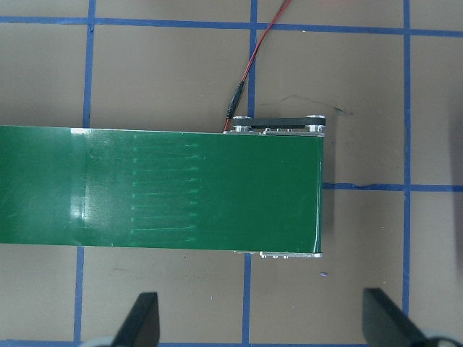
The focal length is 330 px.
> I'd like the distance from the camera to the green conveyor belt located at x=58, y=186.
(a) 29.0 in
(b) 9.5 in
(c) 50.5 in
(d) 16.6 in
d
